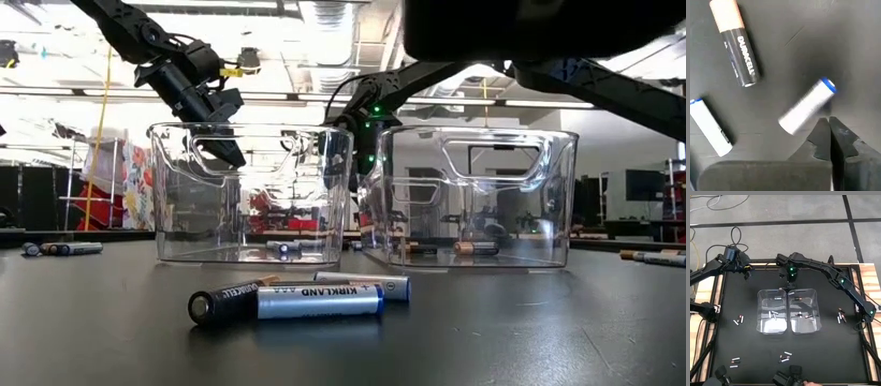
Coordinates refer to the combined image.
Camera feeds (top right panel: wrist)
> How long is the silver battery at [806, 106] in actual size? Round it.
5 centimetres
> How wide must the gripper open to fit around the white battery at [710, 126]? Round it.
1 centimetre
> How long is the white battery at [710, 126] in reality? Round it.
4 centimetres
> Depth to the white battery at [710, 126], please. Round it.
12 centimetres
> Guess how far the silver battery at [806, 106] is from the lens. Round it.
12 centimetres
